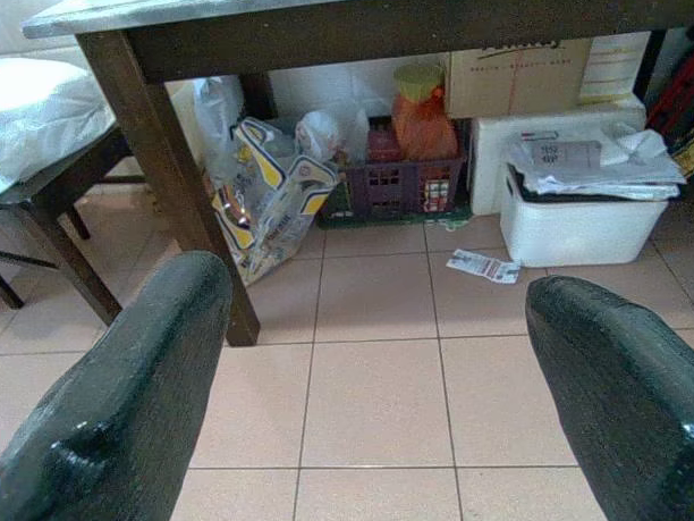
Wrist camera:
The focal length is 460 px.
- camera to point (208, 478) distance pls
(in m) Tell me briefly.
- 0.834 meters from the camera.
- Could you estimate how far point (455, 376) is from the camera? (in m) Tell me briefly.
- 0.905 meters, roughly.
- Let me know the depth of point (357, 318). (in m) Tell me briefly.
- Roughly 1.034 meters from the viewpoint.
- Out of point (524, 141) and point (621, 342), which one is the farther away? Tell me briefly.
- Looks like point (524, 141).
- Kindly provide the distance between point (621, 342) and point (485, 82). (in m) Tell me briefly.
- It's about 1.053 meters.
